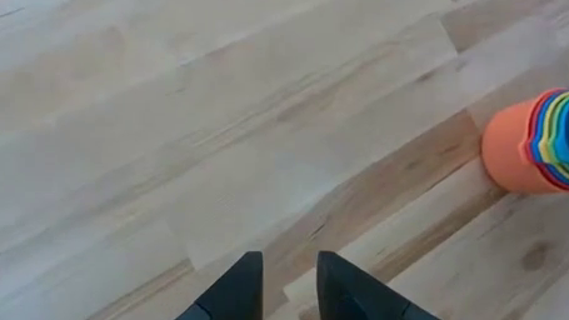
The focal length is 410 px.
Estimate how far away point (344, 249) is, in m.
0.32
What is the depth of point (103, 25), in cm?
28.1
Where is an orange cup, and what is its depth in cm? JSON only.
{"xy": [514, 173], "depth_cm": 33.0}
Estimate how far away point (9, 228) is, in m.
0.26
